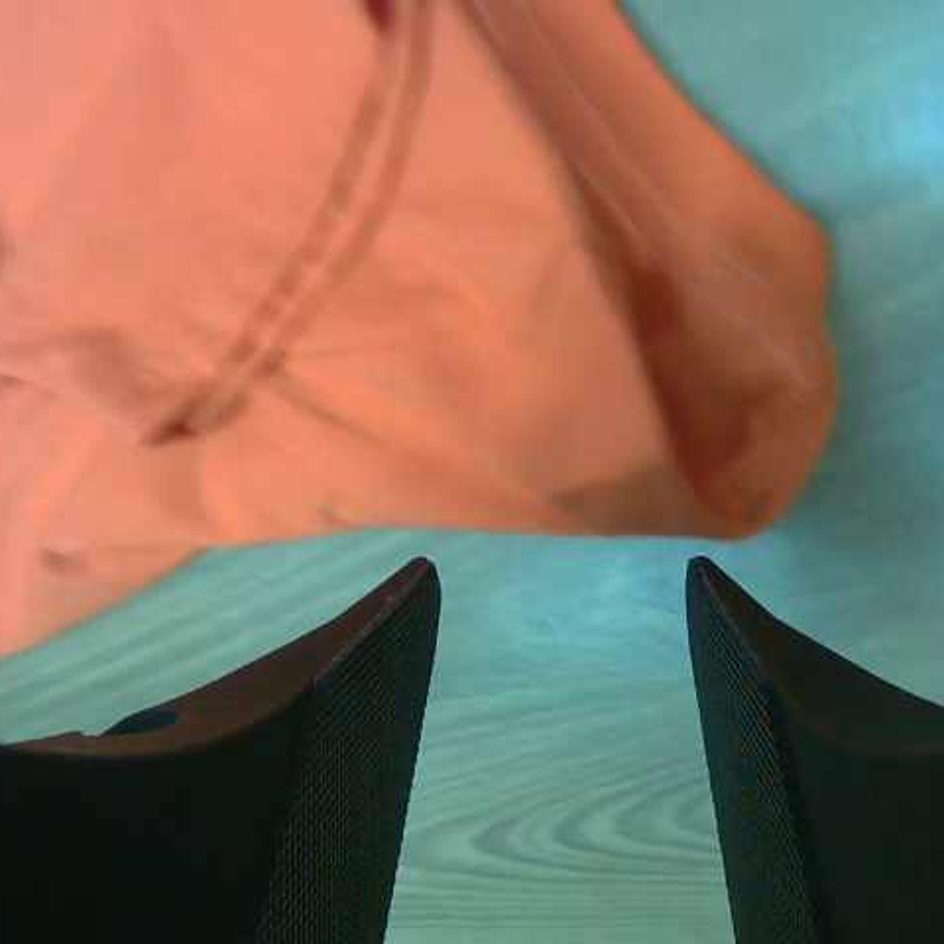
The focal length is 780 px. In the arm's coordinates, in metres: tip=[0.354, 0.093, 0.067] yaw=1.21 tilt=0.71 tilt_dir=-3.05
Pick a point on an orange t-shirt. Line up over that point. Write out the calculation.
Orange t-shirt: pixel (311, 266)
Spot straight below the gripper: (605, 534)
Offset right in the image ≈ -0.086 m
Offset up in the image ≈ 0.061 m
Image right, in the arm's axes = (cos(yaw), sin(yaw)) = (cos(1.21), sin(1.21)) = (0.353, 0.936)
Image up, in the arm's axes = (-sin(yaw), cos(yaw)) = (-0.936, 0.353)
Move = offset right × image right + offset up × image up = -0.086 × (0.353, 0.936) + 0.061 × (-0.936, 0.353) = (-0.087, -0.059) m
Goal = tip + move = (0.354, 0.093) + (-0.087, -0.059) = (0.267, 0.034) m
Distance to move = √((-0.087)² + (-0.059)²) = 0.105 m
Lined up before moving (within 0.02 m)? 0.105 ≥ 0.02, so no
